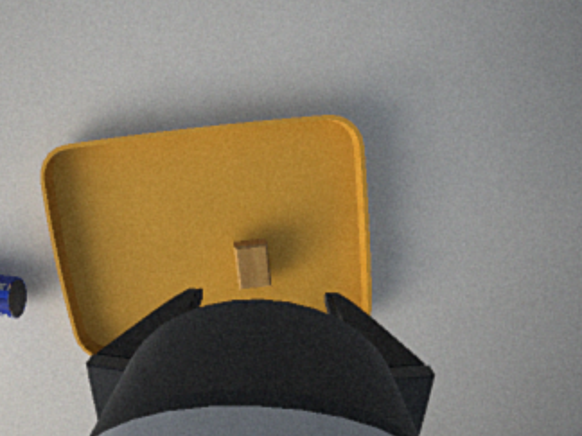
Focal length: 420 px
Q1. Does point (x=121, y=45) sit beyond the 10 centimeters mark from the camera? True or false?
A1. true

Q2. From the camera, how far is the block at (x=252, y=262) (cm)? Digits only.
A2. 22.6

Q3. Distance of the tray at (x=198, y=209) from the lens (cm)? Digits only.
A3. 22.9

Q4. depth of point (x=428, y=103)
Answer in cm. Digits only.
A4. 23.6

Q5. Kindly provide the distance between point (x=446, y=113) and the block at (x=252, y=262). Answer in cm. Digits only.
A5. 14.5

